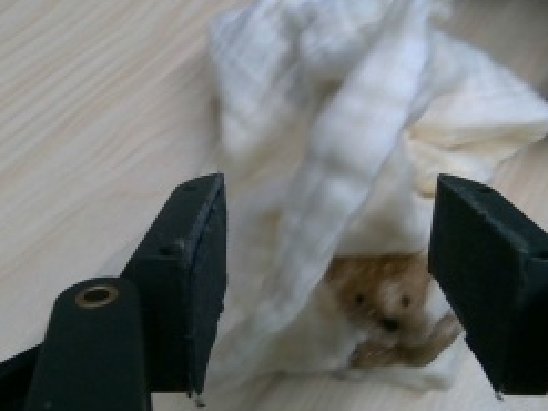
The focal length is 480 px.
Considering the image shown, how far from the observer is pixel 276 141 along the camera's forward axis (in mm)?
167

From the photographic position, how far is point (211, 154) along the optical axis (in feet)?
0.608

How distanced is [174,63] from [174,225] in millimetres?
141

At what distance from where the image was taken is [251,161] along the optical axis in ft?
0.559

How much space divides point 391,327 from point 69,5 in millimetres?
195

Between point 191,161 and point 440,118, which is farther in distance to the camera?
point 191,161

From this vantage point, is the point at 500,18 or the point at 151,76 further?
the point at 500,18

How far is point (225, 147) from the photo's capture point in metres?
0.174

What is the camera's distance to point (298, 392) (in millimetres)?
150

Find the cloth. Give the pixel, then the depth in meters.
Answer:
[373, 116], 0.099 meters

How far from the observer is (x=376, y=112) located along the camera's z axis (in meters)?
0.099

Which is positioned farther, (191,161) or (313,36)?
(191,161)

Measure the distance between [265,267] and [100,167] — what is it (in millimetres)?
76

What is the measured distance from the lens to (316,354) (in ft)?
0.475

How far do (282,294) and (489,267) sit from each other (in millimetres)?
45

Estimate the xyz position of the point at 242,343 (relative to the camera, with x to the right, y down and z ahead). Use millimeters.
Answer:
(-8, 34, 122)

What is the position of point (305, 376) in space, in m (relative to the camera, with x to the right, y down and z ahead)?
(0.010, 0.053, 0.152)

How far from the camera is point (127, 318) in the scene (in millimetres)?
64
